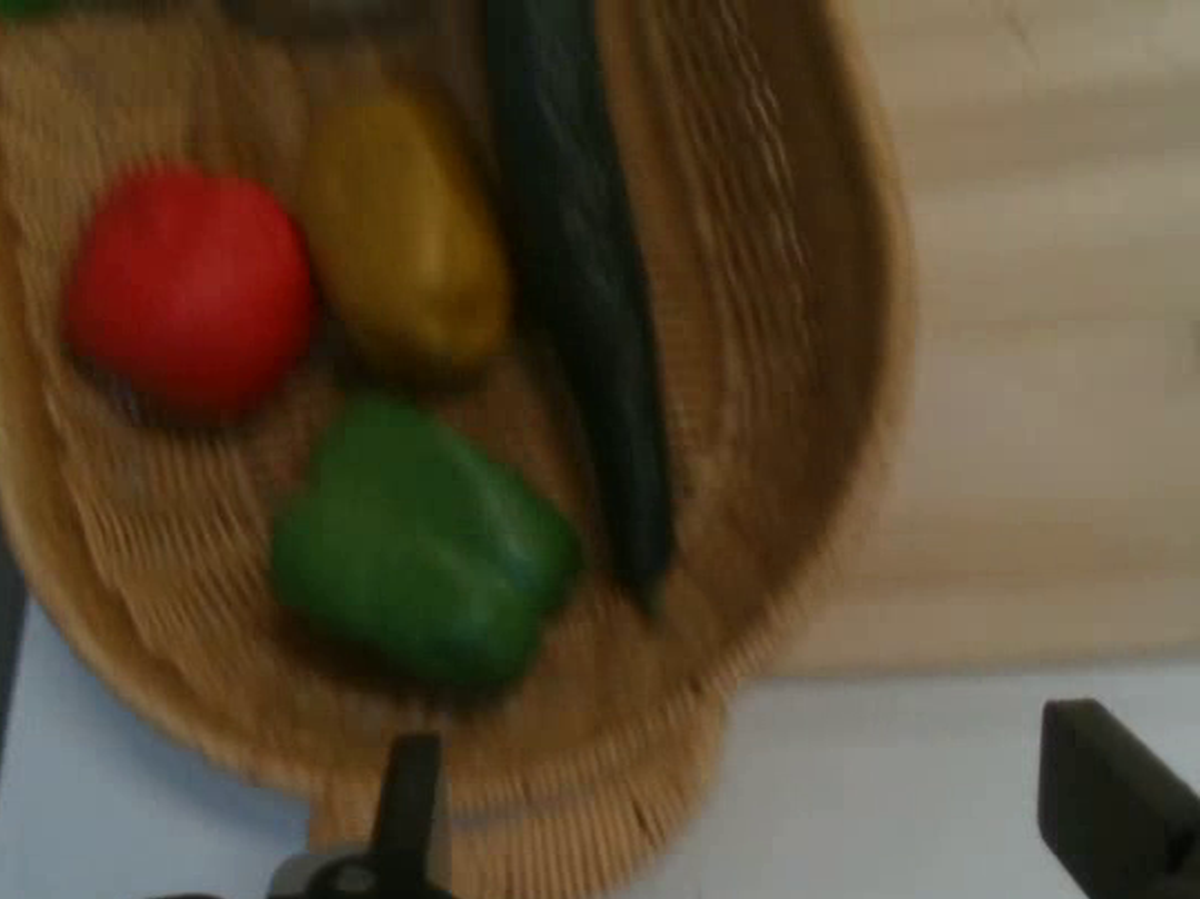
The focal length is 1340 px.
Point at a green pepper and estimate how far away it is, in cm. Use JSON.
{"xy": [421, 557], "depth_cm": 37.4}
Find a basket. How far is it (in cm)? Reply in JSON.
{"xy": [221, 710], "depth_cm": 40.3}
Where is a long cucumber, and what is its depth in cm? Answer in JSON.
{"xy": [588, 288], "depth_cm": 38.5}
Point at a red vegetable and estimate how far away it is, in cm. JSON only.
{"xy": [190, 283], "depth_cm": 39.5}
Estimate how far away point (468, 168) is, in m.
0.399
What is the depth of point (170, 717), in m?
0.381
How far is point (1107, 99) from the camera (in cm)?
40.4
